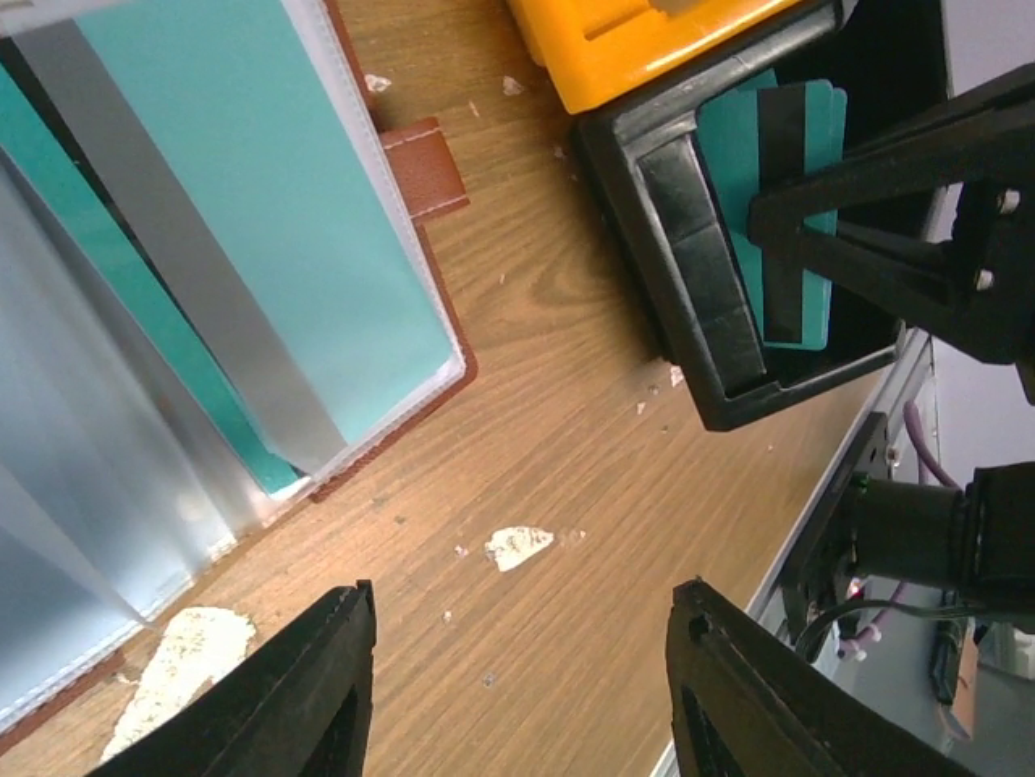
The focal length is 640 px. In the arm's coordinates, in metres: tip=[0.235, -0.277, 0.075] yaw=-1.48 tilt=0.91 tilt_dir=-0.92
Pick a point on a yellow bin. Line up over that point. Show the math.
Yellow bin: at (602, 47)
Spot straight below the gripper: (299, 548)
Gap right in the picture: about 0.062 m
Gap up in the picture: about 0.120 m
Picture right, in the arm's axes = (cos(yaw), sin(yaw)) = (cos(-1.48), sin(-1.48)) = (0.091, -0.996)
Picture up, in the arm's axes = (-sin(yaw), cos(yaw)) = (0.996, 0.091)
Move = gap right * picture right + gap up * picture up = 0.062 * (0.091, -0.996) + 0.120 * (0.996, 0.091) = (0.125, -0.051) m
Goal = tip + move = (0.235, -0.277) + (0.125, -0.051) = (0.360, -0.328) m
Distance to move = sqrt(0.125^2 + (-0.051)^2) = 0.135 m
Already lined up (within 0.02 m)? 0.135 >= 0.02, so no
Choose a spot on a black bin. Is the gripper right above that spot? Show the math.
Black bin: at (878, 49)
Spot straight below the gripper: (299, 548)
Gap right in the picture: about 0.225 m
Gap up in the picture: about 0.172 m
Picture right, in the arm's axes = (cos(yaw), sin(yaw)) = (cos(-1.48), sin(-1.48)) = (0.091, -0.996)
Picture up, in the arm's axes = (-sin(yaw), cos(yaw)) = (0.996, 0.091)
Move = gap right * picture right + gap up * picture up = 0.225 * (0.091, -0.996) + 0.172 * (0.996, 0.091) = (0.192, -0.208) m
Goal = tip + move = (0.235, -0.277) + (0.192, -0.208) = (0.427, -0.485) m
Distance to move = sqrt(0.192^2 + (-0.208)^2) = 0.283 m
Lined up (within 0.02 m)? 0.283 >= 0.02, so no
